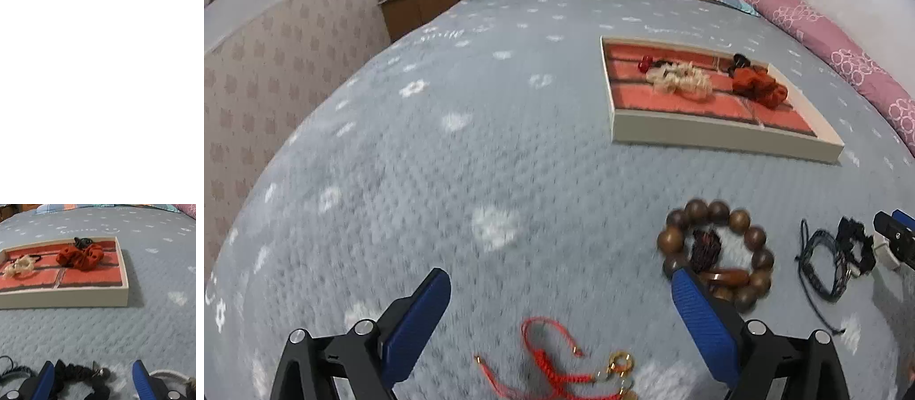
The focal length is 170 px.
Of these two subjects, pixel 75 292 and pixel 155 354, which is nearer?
pixel 155 354

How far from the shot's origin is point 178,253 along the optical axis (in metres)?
0.420

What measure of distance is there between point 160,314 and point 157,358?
0.252 feet

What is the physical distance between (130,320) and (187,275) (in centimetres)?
19.5

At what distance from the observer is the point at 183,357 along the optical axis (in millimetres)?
175

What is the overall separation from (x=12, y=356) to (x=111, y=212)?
1093 millimetres

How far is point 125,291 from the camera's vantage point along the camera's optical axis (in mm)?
228

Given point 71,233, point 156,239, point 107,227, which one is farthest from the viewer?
point 107,227

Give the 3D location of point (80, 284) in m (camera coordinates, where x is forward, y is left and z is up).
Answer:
(0.295, 0.031, 0.031)

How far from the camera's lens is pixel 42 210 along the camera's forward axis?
123.5 cm

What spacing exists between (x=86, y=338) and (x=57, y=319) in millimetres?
55

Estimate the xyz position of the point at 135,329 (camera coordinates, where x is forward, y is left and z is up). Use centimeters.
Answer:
(21.4, -5.0, -3.6)

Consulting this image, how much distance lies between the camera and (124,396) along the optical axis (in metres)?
0.145

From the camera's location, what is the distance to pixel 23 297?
23.7 centimetres

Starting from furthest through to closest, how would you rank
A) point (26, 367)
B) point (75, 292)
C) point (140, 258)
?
point (140, 258), point (75, 292), point (26, 367)

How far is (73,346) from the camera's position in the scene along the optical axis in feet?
0.642

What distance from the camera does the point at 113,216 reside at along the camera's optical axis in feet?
2.888

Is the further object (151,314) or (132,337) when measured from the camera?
(151,314)

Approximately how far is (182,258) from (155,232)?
24.8cm

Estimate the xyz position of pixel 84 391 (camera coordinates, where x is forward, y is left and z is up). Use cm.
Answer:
(15.0, 1.4, -9.1)

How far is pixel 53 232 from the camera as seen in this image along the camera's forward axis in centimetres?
64.0

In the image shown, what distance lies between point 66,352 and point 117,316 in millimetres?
89

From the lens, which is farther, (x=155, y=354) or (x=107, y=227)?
(x=107, y=227)
